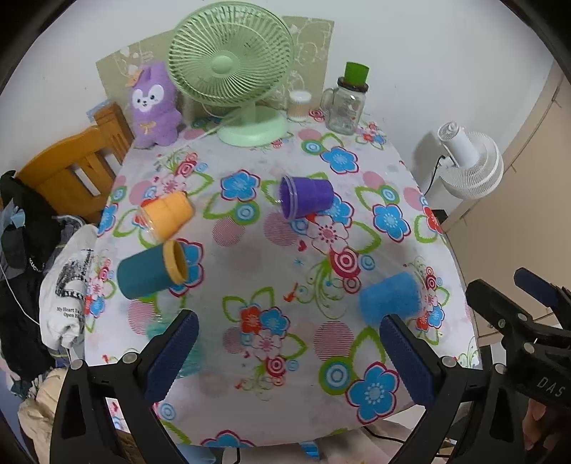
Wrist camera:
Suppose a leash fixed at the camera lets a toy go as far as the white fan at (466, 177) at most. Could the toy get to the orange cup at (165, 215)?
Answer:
Yes
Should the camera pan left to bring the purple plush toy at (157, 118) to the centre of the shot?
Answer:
Yes
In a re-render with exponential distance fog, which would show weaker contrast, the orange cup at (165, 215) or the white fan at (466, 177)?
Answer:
The white fan
